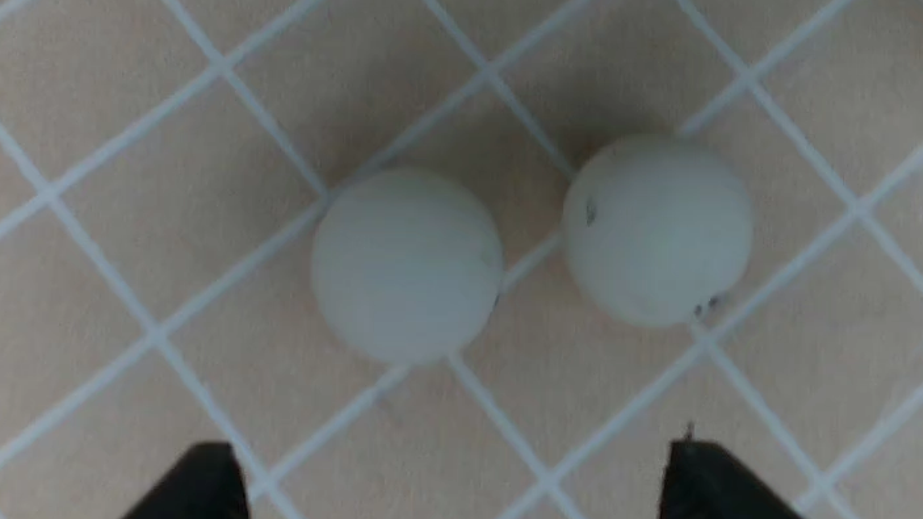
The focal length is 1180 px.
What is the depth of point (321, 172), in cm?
27.1
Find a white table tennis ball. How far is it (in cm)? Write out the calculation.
Location: (657, 218)
Edges: (587, 296), (721, 162)
Apparent size = sqrt((721 - 587)**2 + (296 - 162)**2) = 190 px
True size ~ 3.9 cm
Depth = focal length * true size / apparent size = 1180 * 3.9 / 190 = 24.2 cm
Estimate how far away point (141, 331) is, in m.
0.261
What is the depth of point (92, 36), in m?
0.273
